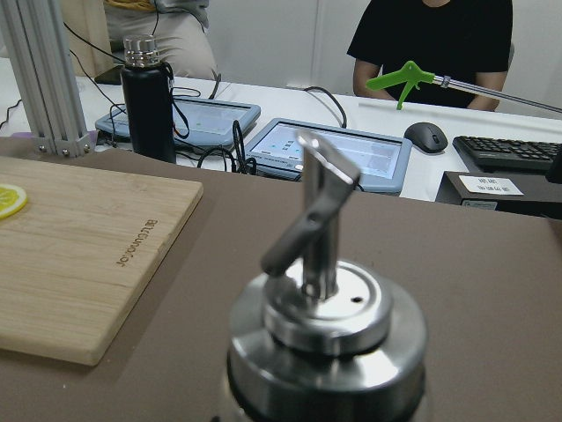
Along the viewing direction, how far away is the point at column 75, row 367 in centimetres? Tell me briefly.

Estimated at 28.7 centimetres.

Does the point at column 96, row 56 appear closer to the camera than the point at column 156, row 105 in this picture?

no

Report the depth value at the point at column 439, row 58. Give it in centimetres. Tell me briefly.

Somewhere near 128.5 centimetres.

